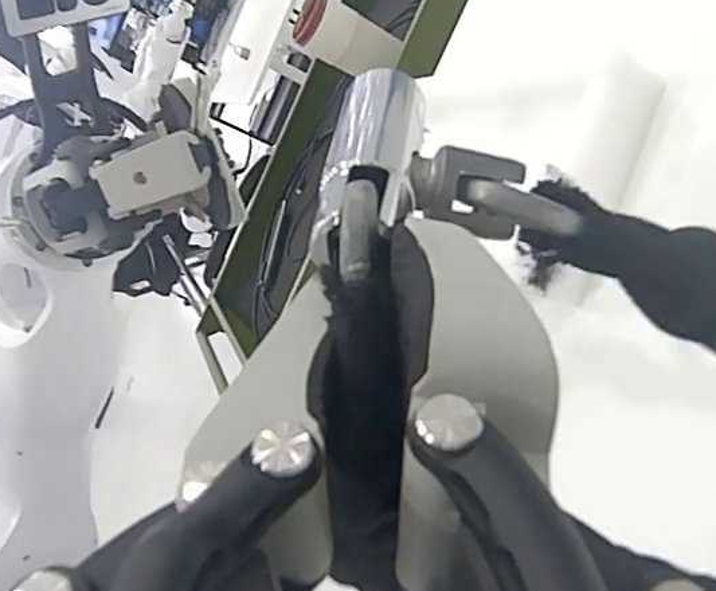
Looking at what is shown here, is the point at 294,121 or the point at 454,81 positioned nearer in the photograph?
the point at 454,81

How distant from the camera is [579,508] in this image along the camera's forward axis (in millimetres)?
367

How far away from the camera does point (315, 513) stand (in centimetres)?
8.2

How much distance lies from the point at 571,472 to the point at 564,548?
334mm

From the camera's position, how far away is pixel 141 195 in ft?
0.797

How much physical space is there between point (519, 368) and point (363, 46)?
32.39 inches

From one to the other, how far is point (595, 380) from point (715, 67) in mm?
202

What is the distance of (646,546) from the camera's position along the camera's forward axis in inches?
12.86

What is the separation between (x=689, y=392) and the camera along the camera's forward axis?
0.332 metres

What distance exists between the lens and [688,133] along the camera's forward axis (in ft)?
1.252

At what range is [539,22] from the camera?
54.7cm

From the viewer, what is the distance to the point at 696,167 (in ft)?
1.212

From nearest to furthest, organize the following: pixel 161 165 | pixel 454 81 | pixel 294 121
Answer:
pixel 161 165 → pixel 454 81 → pixel 294 121

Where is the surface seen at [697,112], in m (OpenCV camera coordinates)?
(0.205, -0.110, 0.380)

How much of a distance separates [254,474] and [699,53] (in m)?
0.422

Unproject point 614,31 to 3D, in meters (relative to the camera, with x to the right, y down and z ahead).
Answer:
(0.189, -0.193, 0.462)

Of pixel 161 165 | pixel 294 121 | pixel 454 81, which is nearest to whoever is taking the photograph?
pixel 161 165

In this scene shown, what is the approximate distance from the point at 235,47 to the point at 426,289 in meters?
2.531

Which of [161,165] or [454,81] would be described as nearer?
[161,165]

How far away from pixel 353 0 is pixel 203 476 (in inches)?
43.41

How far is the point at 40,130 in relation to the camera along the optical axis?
1.098 feet

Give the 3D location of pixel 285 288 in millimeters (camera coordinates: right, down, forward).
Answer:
(-108, -10, 974)
